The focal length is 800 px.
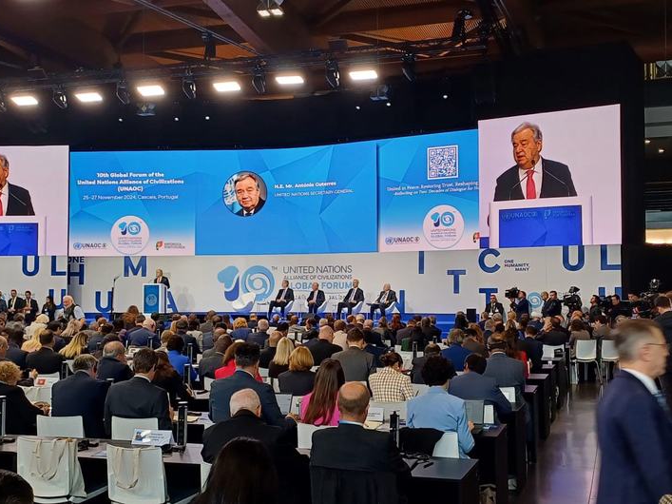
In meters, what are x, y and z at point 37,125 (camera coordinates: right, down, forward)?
(-7.78, -3.31, 21.26)

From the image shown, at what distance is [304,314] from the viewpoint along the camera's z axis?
20.3 meters

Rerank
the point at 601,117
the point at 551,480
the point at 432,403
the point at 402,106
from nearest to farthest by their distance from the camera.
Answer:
the point at 432,403 → the point at 551,480 → the point at 601,117 → the point at 402,106

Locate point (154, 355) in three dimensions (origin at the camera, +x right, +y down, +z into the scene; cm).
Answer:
(-135, 77, 605)

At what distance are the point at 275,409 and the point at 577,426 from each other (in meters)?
5.06

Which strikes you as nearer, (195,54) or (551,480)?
(551,480)

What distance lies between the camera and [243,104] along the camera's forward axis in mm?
20623

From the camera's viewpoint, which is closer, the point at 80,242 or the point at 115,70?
the point at 115,70

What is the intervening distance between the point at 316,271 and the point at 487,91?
645cm

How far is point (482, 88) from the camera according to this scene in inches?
657

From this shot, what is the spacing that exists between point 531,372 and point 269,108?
503 inches

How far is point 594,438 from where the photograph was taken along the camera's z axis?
8327mm

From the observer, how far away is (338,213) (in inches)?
753

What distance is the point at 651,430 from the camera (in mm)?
2744

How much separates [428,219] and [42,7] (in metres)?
9.14

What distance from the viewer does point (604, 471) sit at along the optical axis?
286 cm

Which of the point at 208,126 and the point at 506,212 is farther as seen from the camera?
the point at 208,126

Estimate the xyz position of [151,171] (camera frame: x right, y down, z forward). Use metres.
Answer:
(-4.63, -2.02, 20.40)

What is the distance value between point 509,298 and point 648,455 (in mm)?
13858

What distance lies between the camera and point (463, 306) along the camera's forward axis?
60.7ft

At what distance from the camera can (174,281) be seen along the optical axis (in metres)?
21.5

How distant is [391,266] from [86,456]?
48.5 feet

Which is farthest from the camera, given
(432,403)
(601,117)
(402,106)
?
(402,106)
